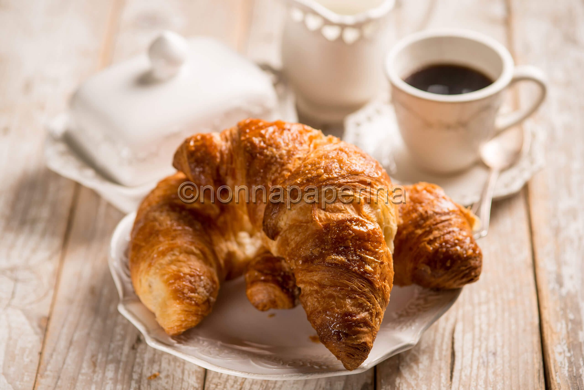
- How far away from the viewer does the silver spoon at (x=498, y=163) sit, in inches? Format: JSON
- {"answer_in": 22.9}
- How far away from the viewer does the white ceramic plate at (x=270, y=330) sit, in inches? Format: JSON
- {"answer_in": 19.2}
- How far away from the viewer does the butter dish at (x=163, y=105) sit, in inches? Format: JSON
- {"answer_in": 22.3}
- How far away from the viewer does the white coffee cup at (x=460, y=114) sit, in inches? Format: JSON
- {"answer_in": 21.8}
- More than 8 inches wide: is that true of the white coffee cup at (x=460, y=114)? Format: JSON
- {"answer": false}
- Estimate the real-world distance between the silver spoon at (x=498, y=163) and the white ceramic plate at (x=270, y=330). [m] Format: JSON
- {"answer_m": 0.196}
